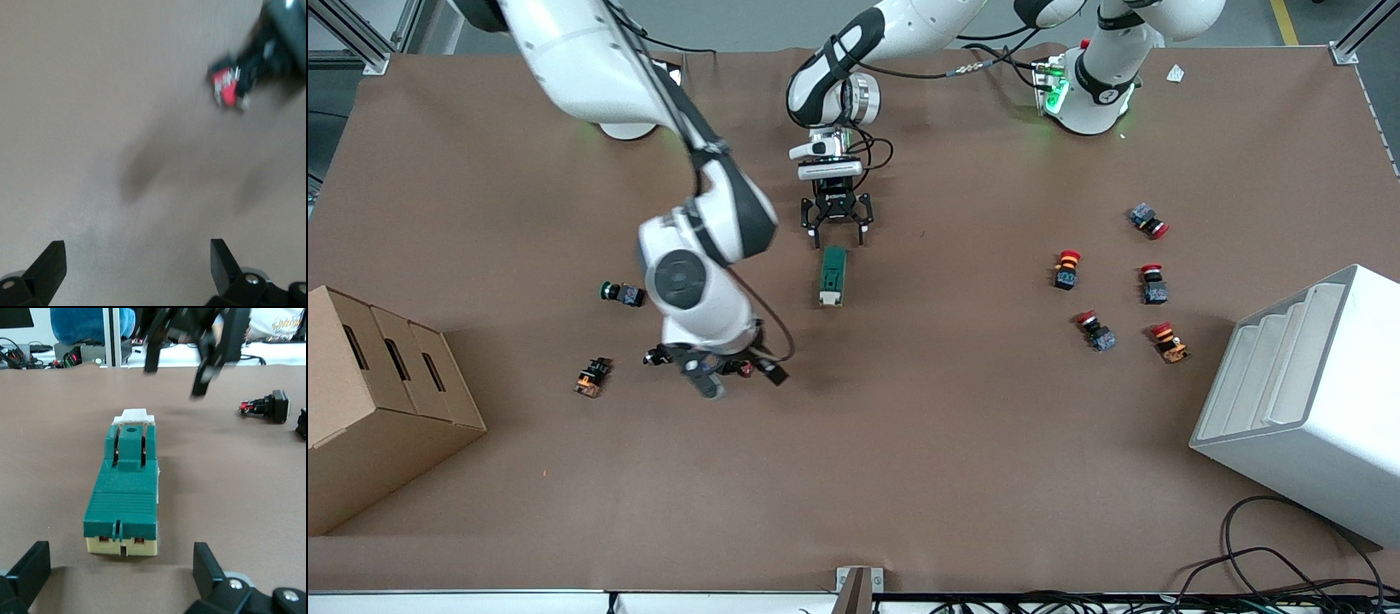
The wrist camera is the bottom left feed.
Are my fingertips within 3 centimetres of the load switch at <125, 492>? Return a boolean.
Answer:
false
